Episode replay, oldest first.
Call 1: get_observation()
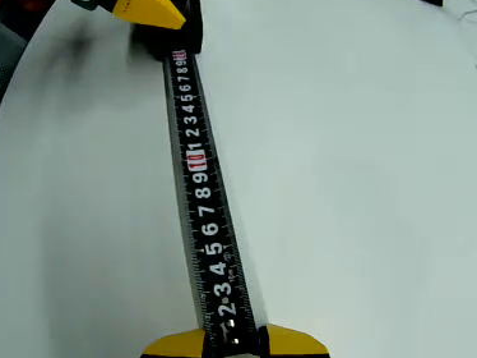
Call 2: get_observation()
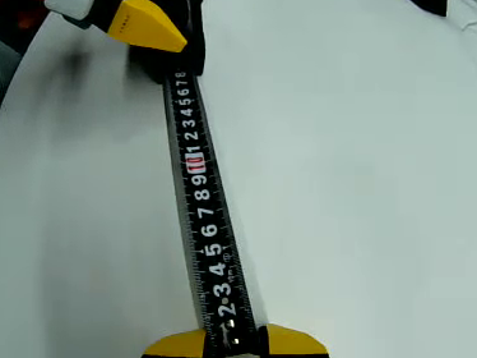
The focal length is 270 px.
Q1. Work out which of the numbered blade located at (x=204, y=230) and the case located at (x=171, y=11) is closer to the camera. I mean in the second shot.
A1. Weighing the numbered blade located at (x=204, y=230) against the case located at (x=171, y=11) for camera distance, the nearer is the numbered blade.

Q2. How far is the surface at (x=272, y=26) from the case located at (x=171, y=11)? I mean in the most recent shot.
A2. The Euclidean distance from the surface at (x=272, y=26) to the case located at (x=171, y=11) measures 0.106m.

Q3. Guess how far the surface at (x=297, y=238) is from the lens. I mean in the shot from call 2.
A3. The z-distance from the camera to the surface at (x=297, y=238) is 0.140m.

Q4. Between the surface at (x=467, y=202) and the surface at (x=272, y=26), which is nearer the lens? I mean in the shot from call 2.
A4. Comparing how far the surface at (x=272, y=26) and the surface at (x=467, y=202) are from the camera, the nearer is the surface at (x=467, y=202).

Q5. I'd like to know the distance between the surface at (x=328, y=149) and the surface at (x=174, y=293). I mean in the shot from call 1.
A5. The Euclidean distance from the surface at (x=328, y=149) to the surface at (x=174, y=293) measures 0.122m.

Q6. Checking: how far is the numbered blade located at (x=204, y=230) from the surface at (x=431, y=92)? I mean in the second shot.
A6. Between the numbered blade located at (x=204, y=230) and the surface at (x=431, y=92), the distance is 0.233m.

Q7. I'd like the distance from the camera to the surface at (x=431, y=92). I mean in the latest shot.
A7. The camera sees the surface at (x=431, y=92) at a depth of 0.195m.

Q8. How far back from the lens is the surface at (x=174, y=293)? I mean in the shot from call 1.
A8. The distance from the camera to the surface at (x=174, y=293) comes out to 0.126m.

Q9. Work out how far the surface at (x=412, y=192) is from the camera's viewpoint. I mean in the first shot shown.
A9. In camera coordinates, the surface at (x=412, y=192) has a depth of 0.150m.

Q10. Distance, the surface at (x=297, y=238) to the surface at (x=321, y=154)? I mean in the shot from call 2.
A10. The Euclidean distance from the surface at (x=297, y=238) to the surface at (x=321, y=154) measures 0.056m.

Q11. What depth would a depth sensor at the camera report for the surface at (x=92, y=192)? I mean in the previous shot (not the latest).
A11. The depth of the surface at (x=92, y=192) is 0.149m.

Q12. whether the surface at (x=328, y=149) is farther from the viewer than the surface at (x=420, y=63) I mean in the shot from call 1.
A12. No.

